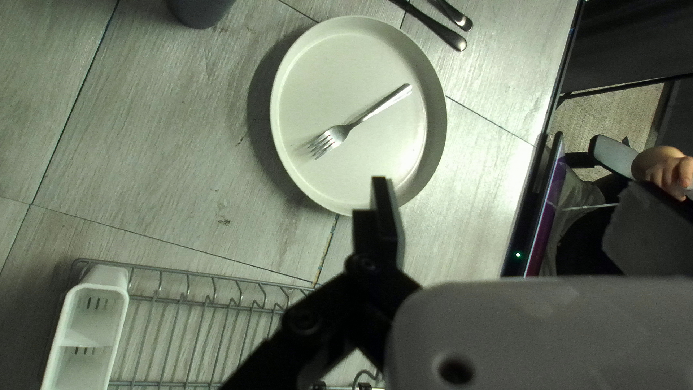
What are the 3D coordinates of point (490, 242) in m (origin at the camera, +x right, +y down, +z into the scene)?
(0.238, 0.078, 0.631)

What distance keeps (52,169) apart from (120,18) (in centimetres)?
16.9

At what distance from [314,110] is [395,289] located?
41.8 centimetres

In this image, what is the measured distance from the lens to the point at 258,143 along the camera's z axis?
0.466m

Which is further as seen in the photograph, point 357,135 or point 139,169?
point 357,135

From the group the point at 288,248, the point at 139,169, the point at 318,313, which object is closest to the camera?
the point at 318,313

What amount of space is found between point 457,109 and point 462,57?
0.079 metres

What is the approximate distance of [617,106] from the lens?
256.0cm

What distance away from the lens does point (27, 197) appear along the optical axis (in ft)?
1.229

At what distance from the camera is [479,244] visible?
24.48 inches

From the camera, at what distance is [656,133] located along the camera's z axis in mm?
2807

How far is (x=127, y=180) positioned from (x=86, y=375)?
0.187 m

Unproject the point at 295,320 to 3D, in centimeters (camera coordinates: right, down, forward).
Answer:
(-1.2, 3.0, 9.4)

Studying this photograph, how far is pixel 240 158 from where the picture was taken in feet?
1.503

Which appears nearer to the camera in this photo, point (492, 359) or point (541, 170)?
point (492, 359)

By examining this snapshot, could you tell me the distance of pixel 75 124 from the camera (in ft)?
1.274

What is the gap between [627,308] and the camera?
74 mm
